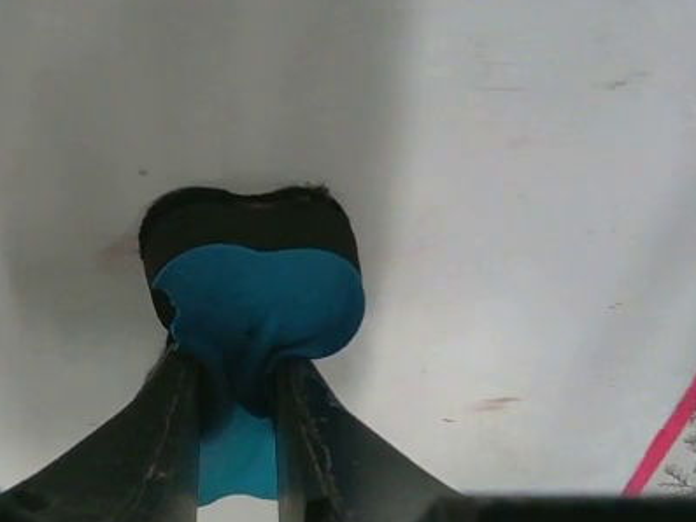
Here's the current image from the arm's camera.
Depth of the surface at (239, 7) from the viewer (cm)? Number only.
11.1
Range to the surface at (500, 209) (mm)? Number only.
144
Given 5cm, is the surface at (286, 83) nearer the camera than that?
nope
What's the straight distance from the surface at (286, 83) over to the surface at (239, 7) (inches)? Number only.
0.6
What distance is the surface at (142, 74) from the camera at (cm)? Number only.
11.4
